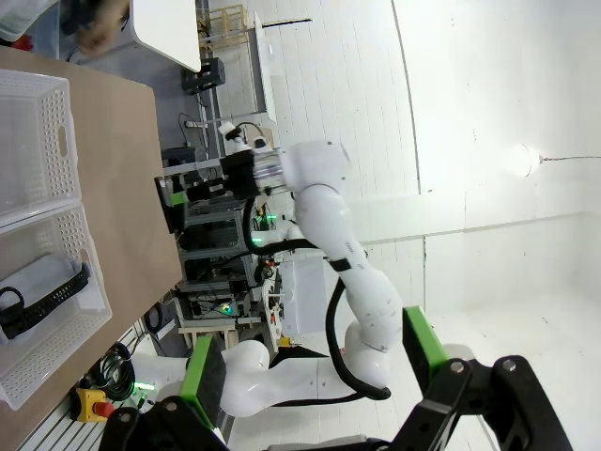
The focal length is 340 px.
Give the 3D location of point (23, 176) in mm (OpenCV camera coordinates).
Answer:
(-452, -89, 417)

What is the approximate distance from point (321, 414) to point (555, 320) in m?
2.82

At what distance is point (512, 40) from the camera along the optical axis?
3.06 metres

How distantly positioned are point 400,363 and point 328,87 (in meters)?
3.05

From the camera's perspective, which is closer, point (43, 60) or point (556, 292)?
point (43, 60)

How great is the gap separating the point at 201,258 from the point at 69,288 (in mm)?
2218

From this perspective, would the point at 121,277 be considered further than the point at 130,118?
No

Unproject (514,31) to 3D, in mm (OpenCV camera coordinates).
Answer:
(2537, -2387, 3019)

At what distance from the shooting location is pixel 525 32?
9.803 feet

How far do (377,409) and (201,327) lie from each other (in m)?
1.66

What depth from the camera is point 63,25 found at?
4.072 ft

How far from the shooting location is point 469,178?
3594 millimetres

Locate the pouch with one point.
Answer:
[42, 287]

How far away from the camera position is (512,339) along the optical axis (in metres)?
3.08

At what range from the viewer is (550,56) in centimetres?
299.3

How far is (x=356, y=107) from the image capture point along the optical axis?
3.59 m

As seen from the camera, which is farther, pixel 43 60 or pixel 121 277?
pixel 121 277

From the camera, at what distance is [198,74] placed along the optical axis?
3073 millimetres
